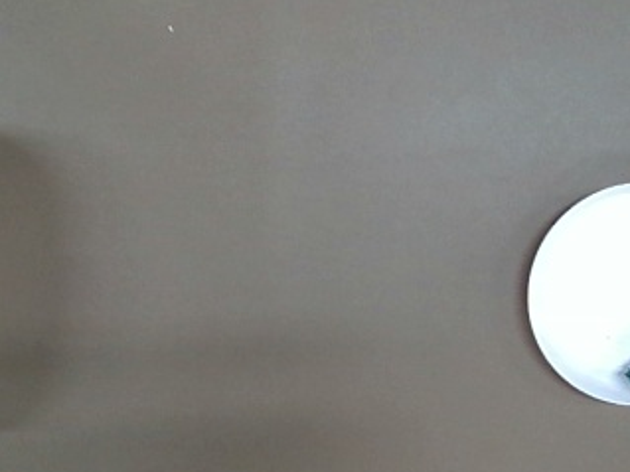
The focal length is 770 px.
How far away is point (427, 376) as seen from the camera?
0.643 m

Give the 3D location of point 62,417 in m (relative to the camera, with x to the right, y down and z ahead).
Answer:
(-0.218, 0.158, 0.668)

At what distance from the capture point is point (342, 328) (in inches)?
25.46

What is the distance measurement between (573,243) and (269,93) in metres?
0.282

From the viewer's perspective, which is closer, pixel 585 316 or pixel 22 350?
pixel 585 316

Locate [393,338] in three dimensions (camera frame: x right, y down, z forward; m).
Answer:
(0.068, 0.088, 0.644)

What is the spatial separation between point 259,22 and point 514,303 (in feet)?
1.032

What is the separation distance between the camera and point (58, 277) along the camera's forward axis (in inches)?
26.10

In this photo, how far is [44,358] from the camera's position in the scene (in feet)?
2.187

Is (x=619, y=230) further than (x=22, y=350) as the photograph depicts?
No

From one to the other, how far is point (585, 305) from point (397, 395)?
0.176 metres

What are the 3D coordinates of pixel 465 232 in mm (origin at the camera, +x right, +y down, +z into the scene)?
(126, -3, 637)

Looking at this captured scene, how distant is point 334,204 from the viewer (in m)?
0.644

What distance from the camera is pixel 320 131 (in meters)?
0.642

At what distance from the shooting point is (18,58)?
65.9 centimetres

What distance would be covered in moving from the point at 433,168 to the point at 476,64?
0.093 metres

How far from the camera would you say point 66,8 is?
654 mm

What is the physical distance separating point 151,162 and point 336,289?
0.615 feet

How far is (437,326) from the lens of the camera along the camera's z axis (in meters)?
0.641

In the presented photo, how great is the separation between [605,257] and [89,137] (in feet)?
1.451
